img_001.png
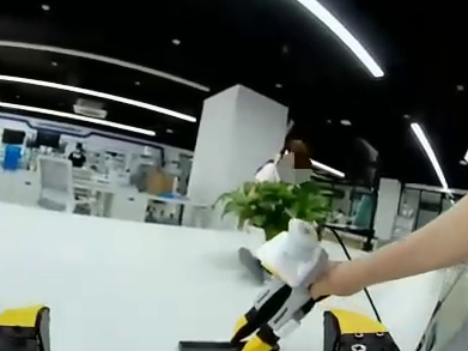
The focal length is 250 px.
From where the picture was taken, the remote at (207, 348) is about 0.29 m away.
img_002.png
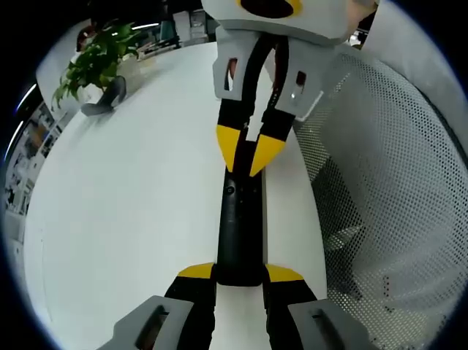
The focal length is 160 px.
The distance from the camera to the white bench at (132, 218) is 0.14 m.
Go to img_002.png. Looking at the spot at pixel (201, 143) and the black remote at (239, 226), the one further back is the spot at pixel (201, 143).
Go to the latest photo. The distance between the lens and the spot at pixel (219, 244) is 0.12 m.
